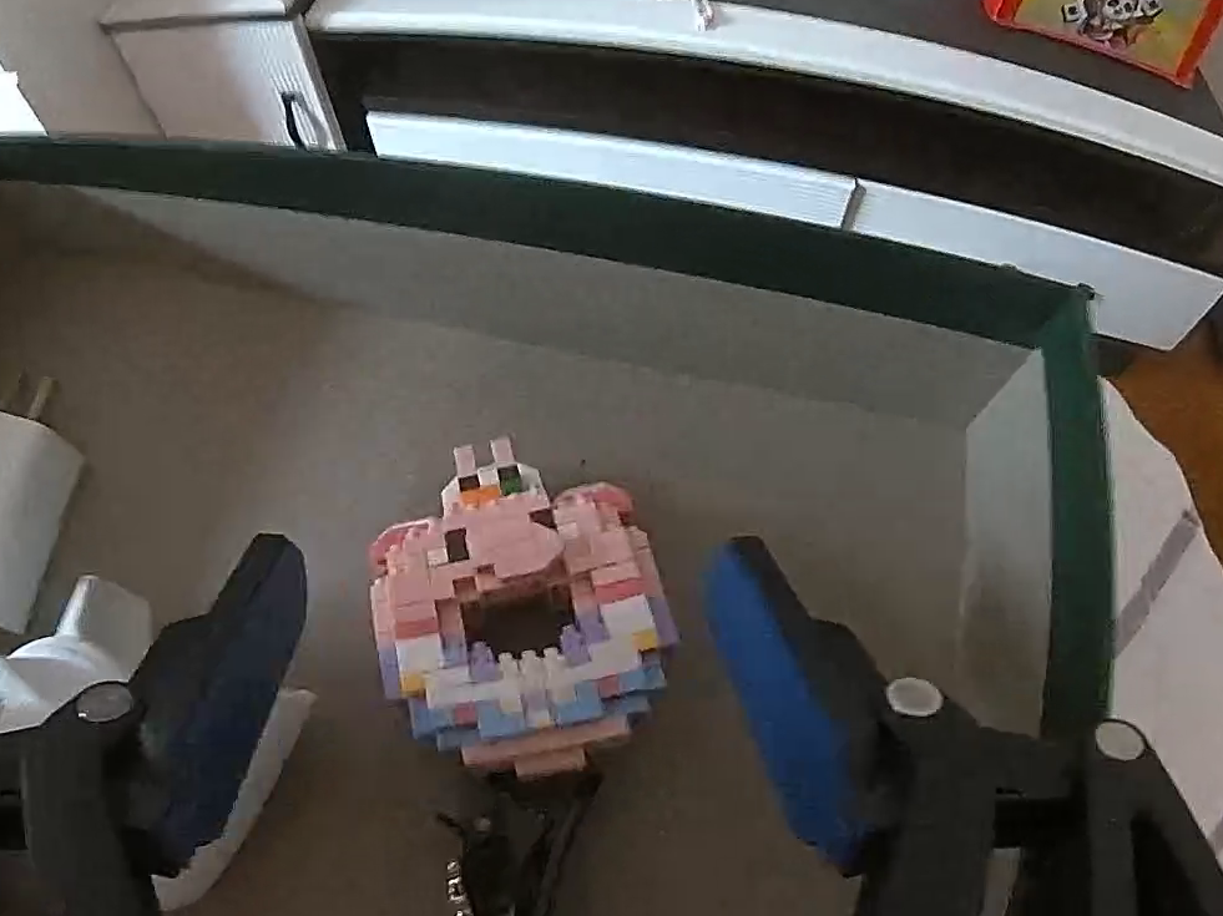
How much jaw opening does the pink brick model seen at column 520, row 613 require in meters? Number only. 0.050
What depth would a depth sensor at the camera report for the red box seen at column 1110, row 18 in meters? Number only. 0.627
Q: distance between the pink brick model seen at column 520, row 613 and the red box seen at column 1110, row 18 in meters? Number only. 0.975
